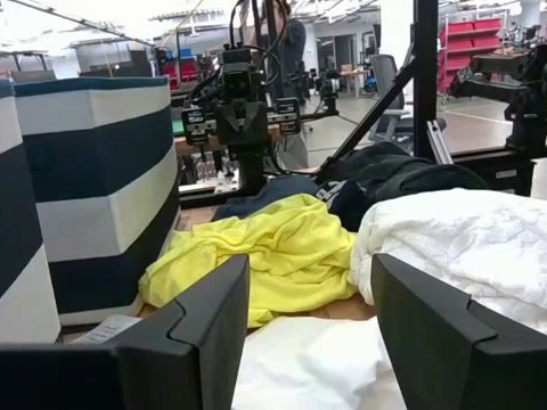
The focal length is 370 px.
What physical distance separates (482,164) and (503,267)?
0.568 metres

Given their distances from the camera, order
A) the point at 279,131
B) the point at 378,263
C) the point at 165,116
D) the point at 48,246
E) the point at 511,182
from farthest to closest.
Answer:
the point at 511,182
the point at 279,131
the point at 165,116
the point at 48,246
the point at 378,263

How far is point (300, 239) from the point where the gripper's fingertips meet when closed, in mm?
316

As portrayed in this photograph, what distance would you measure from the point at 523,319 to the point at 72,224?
0.398m

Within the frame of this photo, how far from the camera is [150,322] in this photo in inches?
2.59

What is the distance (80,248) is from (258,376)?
21.3 cm

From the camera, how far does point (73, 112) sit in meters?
0.312

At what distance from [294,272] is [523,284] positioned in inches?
8.55

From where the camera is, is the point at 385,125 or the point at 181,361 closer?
the point at 181,361

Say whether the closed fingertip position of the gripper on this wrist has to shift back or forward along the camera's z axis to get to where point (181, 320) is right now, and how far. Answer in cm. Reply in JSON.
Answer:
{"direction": "back", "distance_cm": 4.3}

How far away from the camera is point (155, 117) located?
1.446ft

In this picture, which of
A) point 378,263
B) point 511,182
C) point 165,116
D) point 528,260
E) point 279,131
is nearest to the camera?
point 378,263

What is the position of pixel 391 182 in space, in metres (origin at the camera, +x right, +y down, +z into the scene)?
(0.159, -0.030, 0.496)

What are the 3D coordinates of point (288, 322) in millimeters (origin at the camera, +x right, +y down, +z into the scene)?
(15, 116, 361)

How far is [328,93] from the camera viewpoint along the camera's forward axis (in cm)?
173.7

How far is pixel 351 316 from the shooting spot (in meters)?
0.369

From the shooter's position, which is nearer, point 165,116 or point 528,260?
point 528,260

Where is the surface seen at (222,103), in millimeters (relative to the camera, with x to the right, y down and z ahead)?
(-77, -155, 562)

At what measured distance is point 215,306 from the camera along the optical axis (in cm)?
7.2

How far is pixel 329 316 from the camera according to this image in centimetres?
37.3

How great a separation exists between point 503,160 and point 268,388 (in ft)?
2.416

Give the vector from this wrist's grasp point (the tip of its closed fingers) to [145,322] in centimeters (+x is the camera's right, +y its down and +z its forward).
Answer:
(-3.5, 0.1, -4.3)

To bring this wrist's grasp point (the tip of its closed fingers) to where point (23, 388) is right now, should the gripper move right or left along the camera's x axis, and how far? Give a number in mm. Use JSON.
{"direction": "left", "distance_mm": 36}

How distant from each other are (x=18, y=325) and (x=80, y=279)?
176 millimetres

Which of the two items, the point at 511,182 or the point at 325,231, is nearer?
the point at 325,231

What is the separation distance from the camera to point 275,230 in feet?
1.399

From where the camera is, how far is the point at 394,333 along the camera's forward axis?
0.286ft
